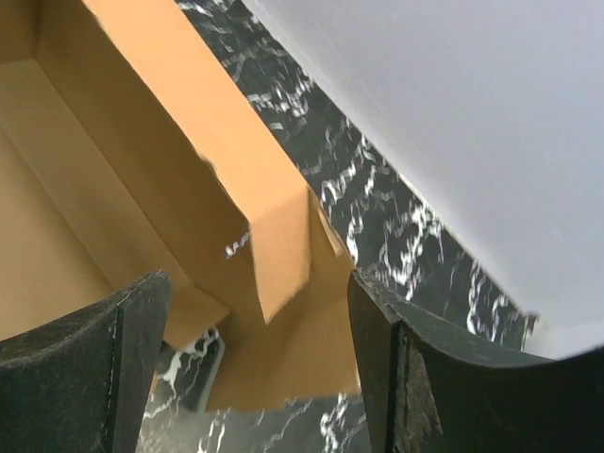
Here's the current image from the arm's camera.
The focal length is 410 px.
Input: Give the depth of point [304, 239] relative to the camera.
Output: 239 mm
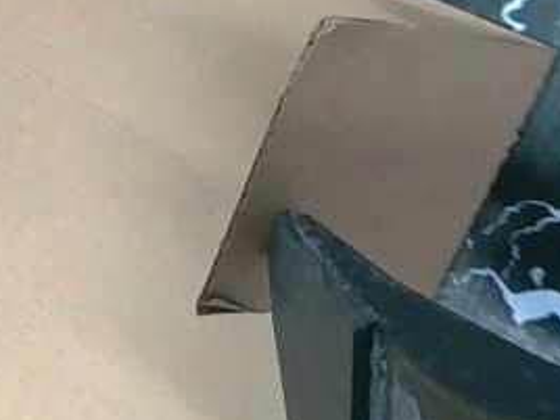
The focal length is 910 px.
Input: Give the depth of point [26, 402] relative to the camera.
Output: 253 mm
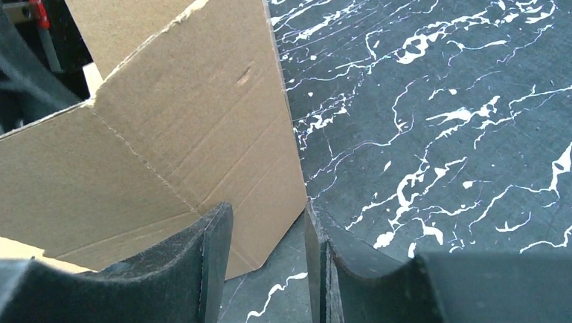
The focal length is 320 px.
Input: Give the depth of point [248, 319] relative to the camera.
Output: 218 mm
